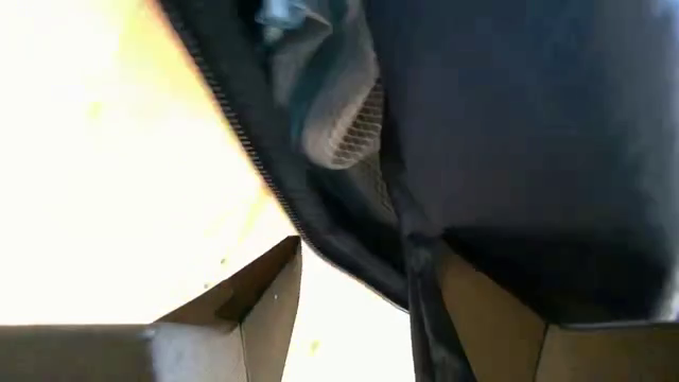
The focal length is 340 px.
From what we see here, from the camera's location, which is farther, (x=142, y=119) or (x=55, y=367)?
(x=142, y=119)

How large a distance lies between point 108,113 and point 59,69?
0.027m

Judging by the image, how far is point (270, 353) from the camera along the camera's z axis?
73 millimetres

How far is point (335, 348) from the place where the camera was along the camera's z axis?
0.292m

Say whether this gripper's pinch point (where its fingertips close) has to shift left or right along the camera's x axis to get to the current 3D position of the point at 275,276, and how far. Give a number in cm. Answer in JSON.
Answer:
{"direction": "left", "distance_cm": 2.4}

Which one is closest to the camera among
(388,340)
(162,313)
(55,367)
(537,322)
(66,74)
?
(55,367)

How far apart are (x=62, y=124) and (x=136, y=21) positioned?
0.065m

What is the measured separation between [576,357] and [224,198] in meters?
0.194

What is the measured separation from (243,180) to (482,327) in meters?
0.165

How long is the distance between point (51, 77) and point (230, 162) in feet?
0.304

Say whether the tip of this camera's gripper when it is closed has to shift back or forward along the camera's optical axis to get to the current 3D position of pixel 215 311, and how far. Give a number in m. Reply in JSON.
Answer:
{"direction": "back", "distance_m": 0.049}

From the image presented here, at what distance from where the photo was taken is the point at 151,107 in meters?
0.181

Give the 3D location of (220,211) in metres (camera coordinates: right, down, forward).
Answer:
(-0.075, 0.012, 0.215)

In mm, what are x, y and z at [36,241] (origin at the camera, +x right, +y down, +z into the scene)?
(-173, 28, 194)

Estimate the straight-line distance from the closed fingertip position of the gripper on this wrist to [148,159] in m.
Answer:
0.148

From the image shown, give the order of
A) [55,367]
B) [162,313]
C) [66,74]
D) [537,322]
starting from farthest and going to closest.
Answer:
1. [162,313]
2. [66,74]
3. [537,322]
4. [55,367]

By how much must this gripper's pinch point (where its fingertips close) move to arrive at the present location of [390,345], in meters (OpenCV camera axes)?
(0.036, 0.120, 0.200)

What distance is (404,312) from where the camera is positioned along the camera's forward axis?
0.975 feet

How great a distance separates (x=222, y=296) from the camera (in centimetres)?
6.6

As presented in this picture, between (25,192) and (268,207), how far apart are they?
129 mm

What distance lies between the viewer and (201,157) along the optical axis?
0.651 ft

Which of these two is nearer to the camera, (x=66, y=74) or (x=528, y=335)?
(x=528, y=335)

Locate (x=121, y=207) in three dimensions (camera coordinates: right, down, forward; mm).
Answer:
(-127, 9, 198)

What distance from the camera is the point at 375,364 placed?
31.5 centimetres

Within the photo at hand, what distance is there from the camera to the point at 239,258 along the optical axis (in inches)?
9.15

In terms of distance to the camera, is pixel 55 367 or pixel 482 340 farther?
pixel 482 340

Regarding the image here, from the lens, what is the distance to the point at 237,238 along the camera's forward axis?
0.226 meters
